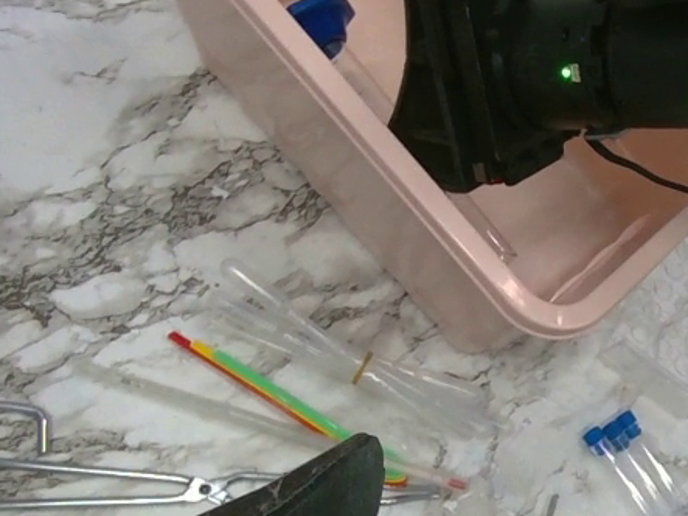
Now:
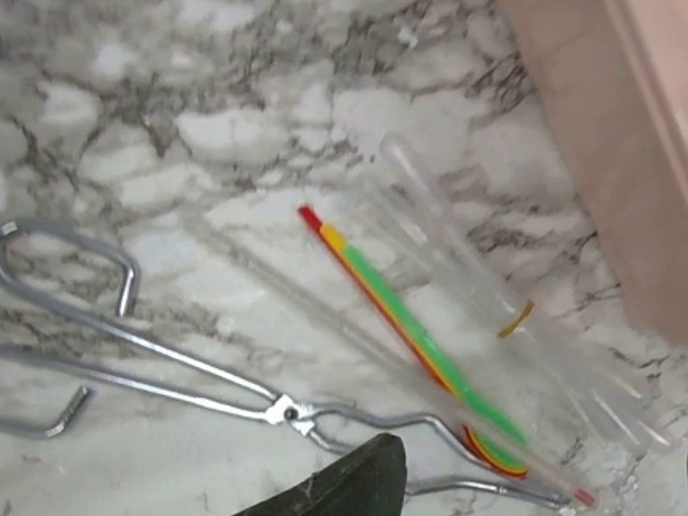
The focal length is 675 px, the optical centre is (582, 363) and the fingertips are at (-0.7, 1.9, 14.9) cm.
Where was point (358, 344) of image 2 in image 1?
[246, 422]
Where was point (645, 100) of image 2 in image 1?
[400, 196]
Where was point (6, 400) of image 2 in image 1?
out of view
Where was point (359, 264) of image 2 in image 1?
[229, 363]
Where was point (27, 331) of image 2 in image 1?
out of view
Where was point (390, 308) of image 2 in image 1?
[264, 388]
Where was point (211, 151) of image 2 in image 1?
[86, 312]
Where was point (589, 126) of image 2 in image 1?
[377, 218]
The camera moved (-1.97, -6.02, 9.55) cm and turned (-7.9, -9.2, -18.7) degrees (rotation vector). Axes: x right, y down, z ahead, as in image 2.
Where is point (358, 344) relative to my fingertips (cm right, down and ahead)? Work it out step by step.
Same point in image 1: (246, 422)
Lens distortion: small
With the camera's turn undone = (246, 422) rotated by (7.9, 9.2, 18.7) degrees = (382, 242)
Parallax in y = 242 − 344 = -102 px
Pixels from centre = 242 − 363 = -121 px
Depth = (focal length × move down − pixels from centre × move ahead) ÷ parallax = (675 × (-6.02) − (-121) × 9.55) ÷ (-102) = (-4063.5 − (-1155.55)) ÷ (-102) = -2907.95 ÷ (-102) = 28.5 cm
Right of the camera = (x − centre x) × depth ÷ focal length = (358 − 582) × 28.5 ÷ 675 = -9.5 cm
Down from the camera = (y − centre y) × depth ÷ focal length = (344 − 363) × 28.5 ÷ 675 = -0.8 cm
Offset = (right, down, depth) − fingertips = (-9.5, -0.8, 28.5) − (-0.7, 1.9, 14.9) = (-8.8, -2.7, 13.6) cm
Between the fingers? no
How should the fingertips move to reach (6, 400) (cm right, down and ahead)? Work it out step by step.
Same point in image 1: out of view, so can't triangulate
Depth by eye ≈ 24.5 cm
Right of the camera ≈ -21.2 cm
Down from the camera ≈ 1.3 cm
Offset = (right, down, depth) − fingertips = (-21.2, 1.3, 24.5) − (-0.7, 1.9, 14.9) = (-20.5, -0.6, 9.6) cm
Between the fingers? no
